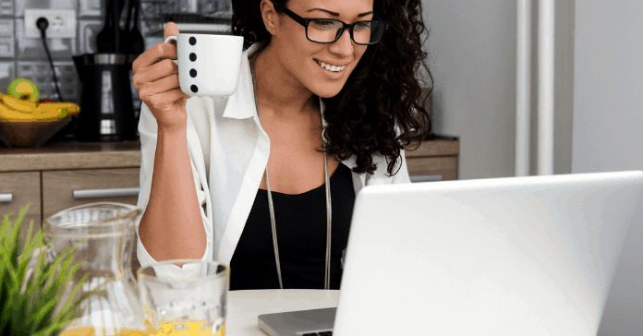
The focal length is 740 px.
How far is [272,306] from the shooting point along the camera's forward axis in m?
1.04

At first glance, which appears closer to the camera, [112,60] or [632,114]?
[632,114]

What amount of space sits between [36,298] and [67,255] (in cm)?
8

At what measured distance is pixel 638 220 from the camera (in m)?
1.59

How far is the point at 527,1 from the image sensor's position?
6.05 ft

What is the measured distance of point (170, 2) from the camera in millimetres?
2335

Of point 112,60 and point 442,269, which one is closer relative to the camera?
point 442,269

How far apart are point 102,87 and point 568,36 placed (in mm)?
1312

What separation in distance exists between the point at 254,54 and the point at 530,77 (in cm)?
77

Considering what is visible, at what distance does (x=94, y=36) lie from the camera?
2458mm

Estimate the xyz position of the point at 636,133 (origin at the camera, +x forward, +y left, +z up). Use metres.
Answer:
(1.61, -0.66, 0.07)

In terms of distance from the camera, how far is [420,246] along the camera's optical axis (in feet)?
2.23

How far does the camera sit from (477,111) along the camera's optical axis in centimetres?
220

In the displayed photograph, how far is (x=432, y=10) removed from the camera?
2.41m

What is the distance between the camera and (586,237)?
0.76 metres

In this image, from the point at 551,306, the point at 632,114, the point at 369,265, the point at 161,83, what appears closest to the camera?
the point at 369,265

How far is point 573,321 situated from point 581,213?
0.51ft

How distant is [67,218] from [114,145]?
5.08ft

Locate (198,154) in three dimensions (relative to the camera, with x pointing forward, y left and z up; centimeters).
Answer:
(131, 22, 2)

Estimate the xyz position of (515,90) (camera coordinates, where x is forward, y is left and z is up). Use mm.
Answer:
(1927, -494, 201)

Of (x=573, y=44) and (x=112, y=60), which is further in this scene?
(x=112, y=60)

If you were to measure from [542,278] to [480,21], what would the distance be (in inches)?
58.9

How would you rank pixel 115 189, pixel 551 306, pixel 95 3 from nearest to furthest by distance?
1. pixel 551 306
2. pixel 115 189
3. pixel 95 3
